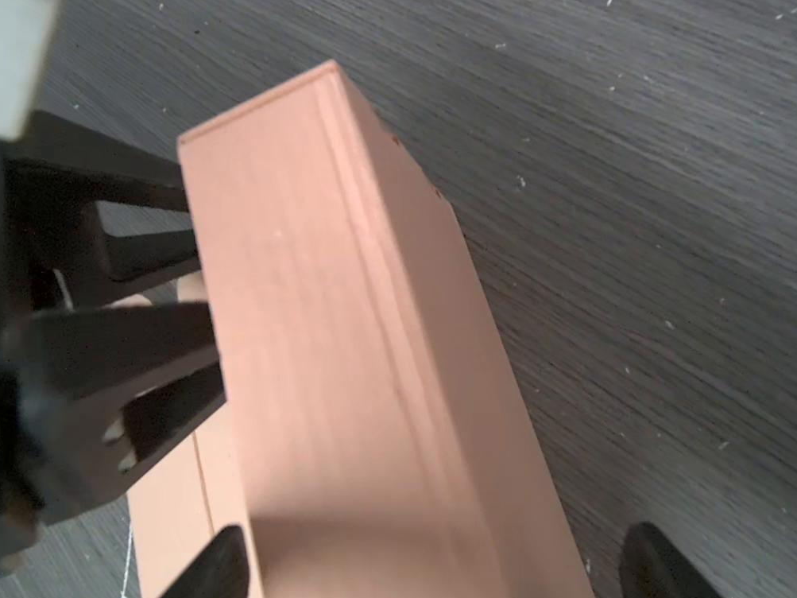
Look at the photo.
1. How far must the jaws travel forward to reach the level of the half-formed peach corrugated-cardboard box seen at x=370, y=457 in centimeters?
0.6 centimeters.
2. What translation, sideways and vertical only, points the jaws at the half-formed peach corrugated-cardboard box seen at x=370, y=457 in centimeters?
1.1 centimeters left and 1.5 centimeters up.
